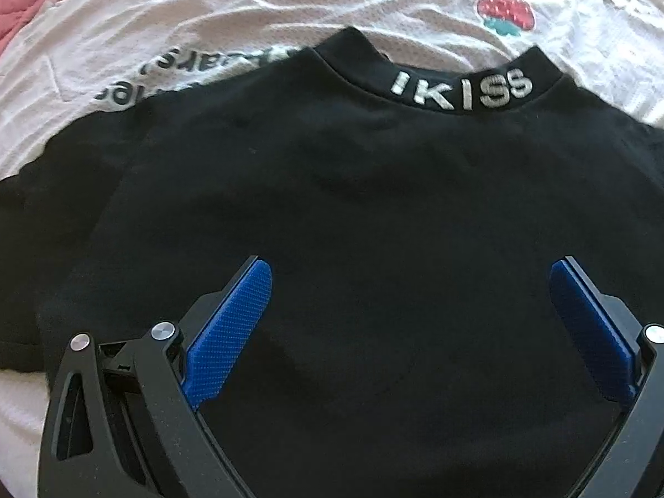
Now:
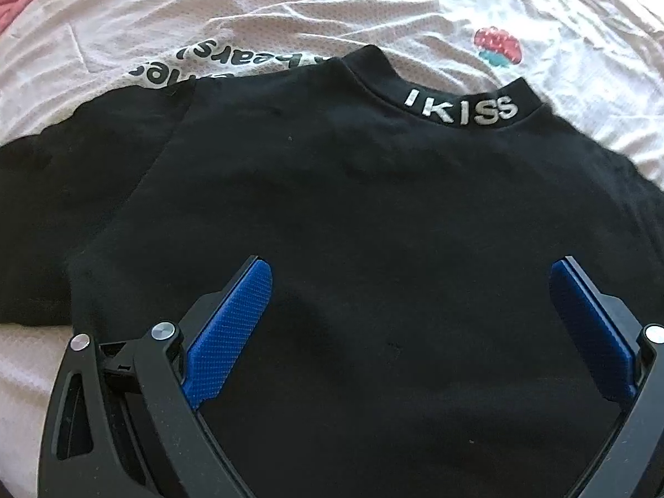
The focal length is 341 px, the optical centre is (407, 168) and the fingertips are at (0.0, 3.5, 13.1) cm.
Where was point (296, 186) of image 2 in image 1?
[261, 209]
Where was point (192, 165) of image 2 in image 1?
[150, 194]
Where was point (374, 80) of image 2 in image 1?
[353, 68]
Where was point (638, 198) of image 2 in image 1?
out of view
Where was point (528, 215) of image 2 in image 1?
[552, 216]
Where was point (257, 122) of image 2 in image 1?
[217, 136]
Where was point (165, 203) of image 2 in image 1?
[125, 240]
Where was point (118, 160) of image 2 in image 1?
[81, 196]
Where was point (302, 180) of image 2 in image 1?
[268, 201]
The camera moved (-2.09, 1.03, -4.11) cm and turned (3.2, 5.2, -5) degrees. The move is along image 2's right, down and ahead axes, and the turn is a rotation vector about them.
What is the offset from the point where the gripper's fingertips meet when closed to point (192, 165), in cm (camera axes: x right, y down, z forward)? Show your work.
Match in image 1: (150, 194)
Lens distortion: too large to triangulate
Estimated depth ≈ 16.2 cm
Right of the camera ≈ -11.9 cm
Down from the camera ≈ -0.2 cm
From the fingertips = (right, down, depth) − fingertips = (-11.9, -0.2, 16.2) − (0.0, 3.5, 13.1) = (-11.9, -3.7, 3.1) cm
Between the fingers? no
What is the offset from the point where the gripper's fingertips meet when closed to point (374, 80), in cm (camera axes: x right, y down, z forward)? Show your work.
Match in image 1: (353, 68)
Lens distortion: small
With the camera's turn undone = (353, 68) rotated by (-3.2, -5.2, 5) degrees = (330, 81)
Parallax in x = 330 − 374 = -44 px
Pixels from centre = 330 − 407 = -77 px
Depth = (focal length × move right − pixels from centre × move ahead) / parallax = (341 × (-2.09) − (-77) × (-4.11)) / (-44) = (-712.69 − 316.47) / (-44) = -1029.16 / (-44) = 23.4 cm
Right of the camera ≈ -2.4 cm
Down from the camera ≈ -6.2 cm
From the fingertips = (right, down, depth) − fingertips = (-2.4, -6.2, 23.4) − (0.0, 3.5, 13.1) = (-2.4, -9.7, 10.3) cm
Between the fingers? no
